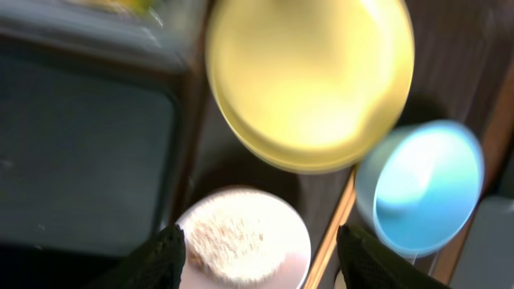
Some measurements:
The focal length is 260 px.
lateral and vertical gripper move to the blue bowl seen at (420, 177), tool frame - Right 175 mm and down 83 mm
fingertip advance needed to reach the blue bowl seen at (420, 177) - 165 mm
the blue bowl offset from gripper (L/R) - Right 175 mm
